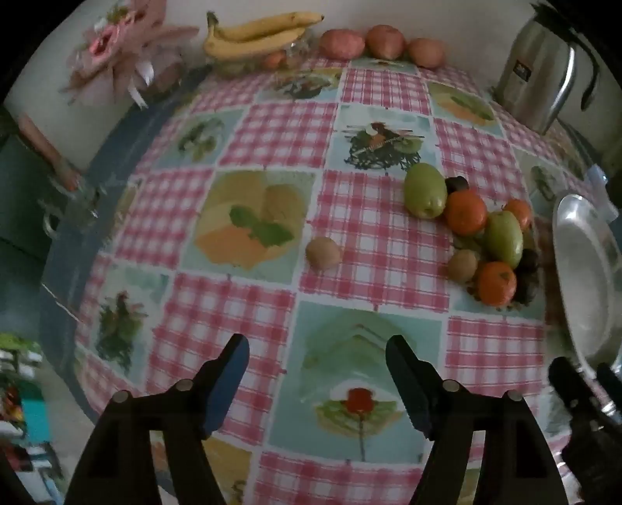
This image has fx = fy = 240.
What distance separates point x=210, y=216 from the camera? Roughly is fine.
=> 19 cm.
Which lies at a shorter distance from the camera: point x=478, y=148 or point x=372, y=423?
=> Point x=372, y=423.
Give me the range from the camera to point x=289, y=458. Roughly is fine.
=> 13 cm.
How far is point x=303, y=298 away from point x=376, y=277? Roughly is fine.
=> 6 cm.
depth from camera for point x=259, y=266
Roughly is fine.
=> 18 cm.
